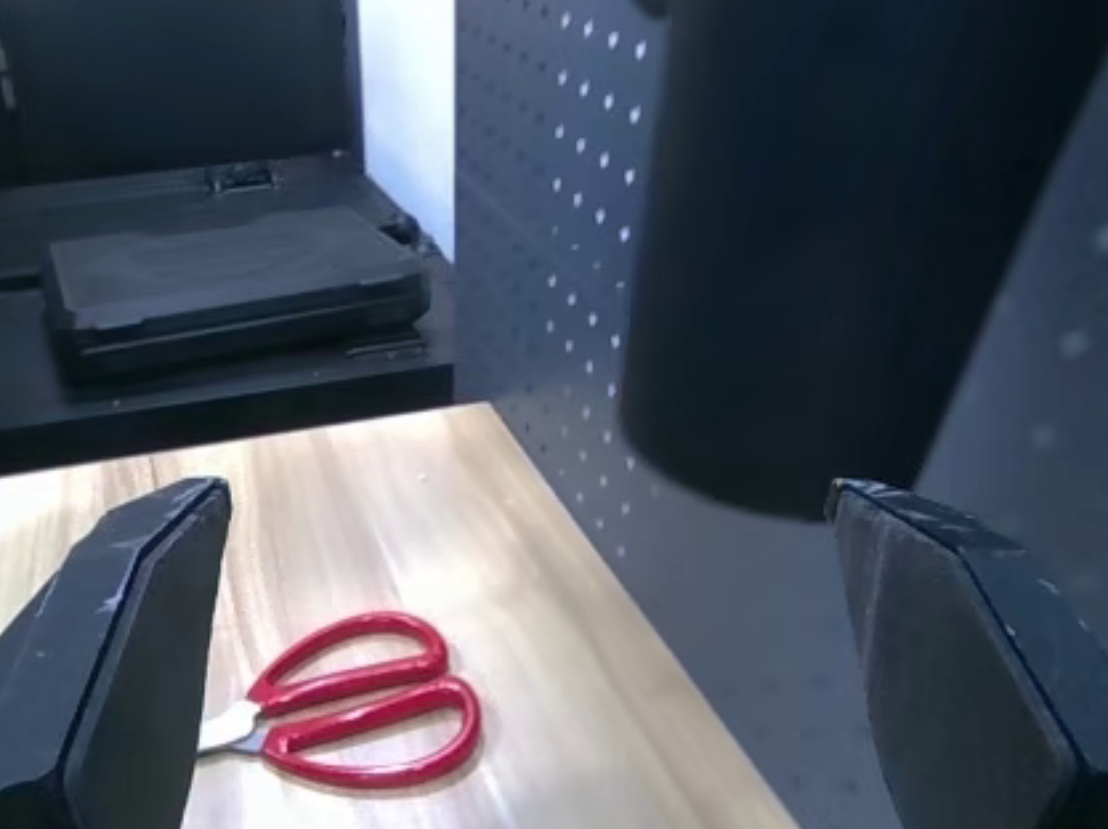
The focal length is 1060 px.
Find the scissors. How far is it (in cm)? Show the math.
Position in the image: (243, 729)
Edge pixels: (243, 700), (476, 700)
Apparent size = 476 - 243 = 233 px
Physical size ~ 9.3 cm
Depth = focal length * physical size / apparent size = 1060 * 9.3 / 233 = 42.3 cm
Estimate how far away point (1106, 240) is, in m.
0.220
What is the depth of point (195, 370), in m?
0.916
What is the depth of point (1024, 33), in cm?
14.8
